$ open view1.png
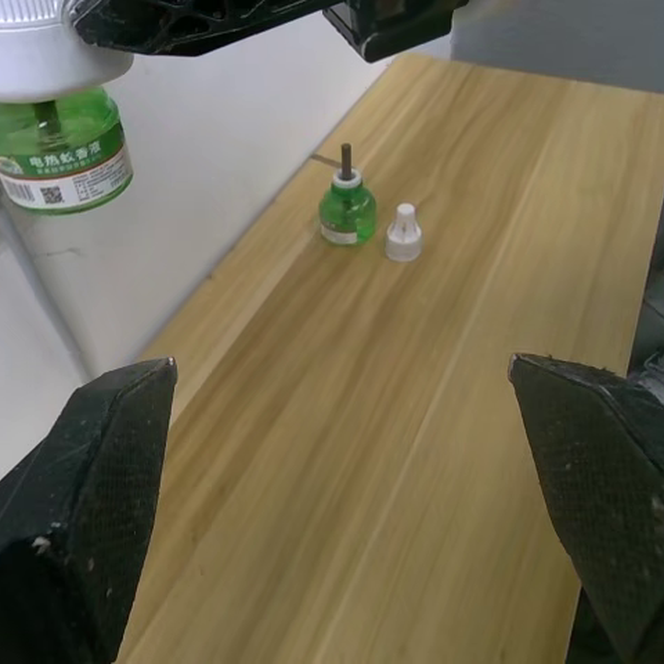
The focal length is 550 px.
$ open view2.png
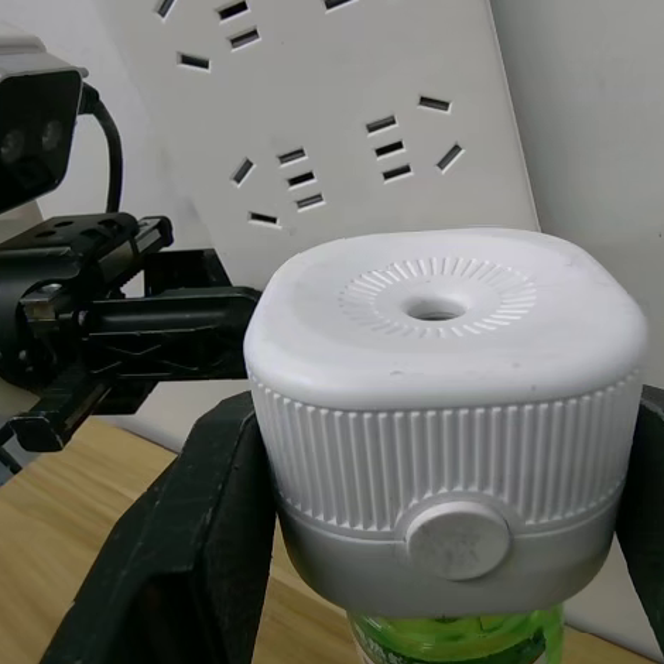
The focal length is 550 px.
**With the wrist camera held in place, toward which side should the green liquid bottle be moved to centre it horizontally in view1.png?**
Right.

